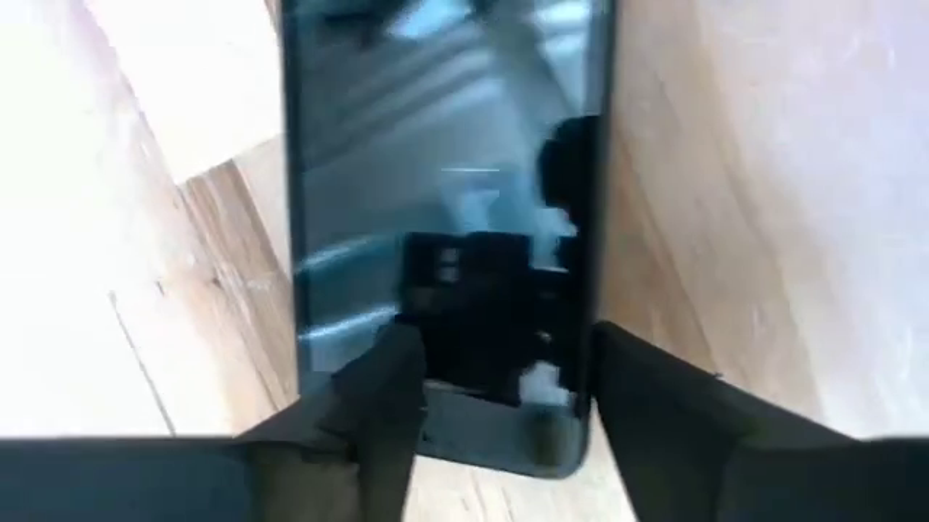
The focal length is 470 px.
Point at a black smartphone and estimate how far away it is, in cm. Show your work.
Pixel: (446, 99)
Edges: (292, 238), (597, 238)
Size in the image = 597 − 292 = 305 px
True size ≈ 6.8 cm
Depth = focal length × true size / size in the image = 470 × 6.8 / 305 = 10.5 cm
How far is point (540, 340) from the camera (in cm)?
9.9
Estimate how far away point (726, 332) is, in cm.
11.0
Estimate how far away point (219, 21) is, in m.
0.115
